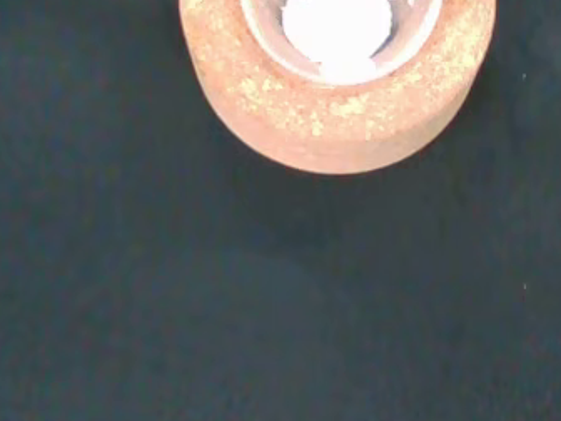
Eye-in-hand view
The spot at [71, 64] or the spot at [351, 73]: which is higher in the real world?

the spot at [351, 73]

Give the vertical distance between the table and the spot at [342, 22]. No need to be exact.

0.04 m

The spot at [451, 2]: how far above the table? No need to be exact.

0.03 m

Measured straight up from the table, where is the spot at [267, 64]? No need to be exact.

0.03 m

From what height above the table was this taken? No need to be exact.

0.26 m

